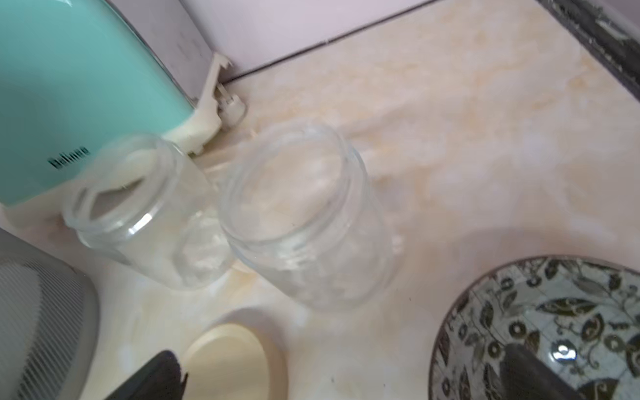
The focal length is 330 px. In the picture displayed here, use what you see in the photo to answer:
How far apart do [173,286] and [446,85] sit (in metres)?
0.30

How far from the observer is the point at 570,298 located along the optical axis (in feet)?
0.53

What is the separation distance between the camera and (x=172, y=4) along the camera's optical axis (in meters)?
0.39

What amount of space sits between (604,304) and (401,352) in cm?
11.1

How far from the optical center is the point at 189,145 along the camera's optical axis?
1.162 feet

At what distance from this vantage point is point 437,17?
1.227ft

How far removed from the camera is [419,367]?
202 mm

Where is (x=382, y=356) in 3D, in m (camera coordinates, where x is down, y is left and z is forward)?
(0.092, -0.041, 0.213)

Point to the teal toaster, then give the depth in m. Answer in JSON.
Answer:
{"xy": [20, 91], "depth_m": 0.307}

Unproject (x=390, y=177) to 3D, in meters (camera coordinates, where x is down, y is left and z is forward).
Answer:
(-0.019, -0.061, 0.280)

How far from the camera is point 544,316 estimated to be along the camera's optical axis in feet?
0.56

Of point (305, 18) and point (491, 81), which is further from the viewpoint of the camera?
point (305, 18)

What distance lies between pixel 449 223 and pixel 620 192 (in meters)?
0.11

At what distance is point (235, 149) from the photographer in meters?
0.38

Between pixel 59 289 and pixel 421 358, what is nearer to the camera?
pixel 421 358

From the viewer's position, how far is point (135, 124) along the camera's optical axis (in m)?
0.34

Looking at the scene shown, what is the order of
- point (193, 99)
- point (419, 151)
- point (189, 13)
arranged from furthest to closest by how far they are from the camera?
1. point (189, 13)
2. point (193, 99)
3. point (419, 151)

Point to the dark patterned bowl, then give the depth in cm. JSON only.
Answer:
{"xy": [634, 355], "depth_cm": 15.3}

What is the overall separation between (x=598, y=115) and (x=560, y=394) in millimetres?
253
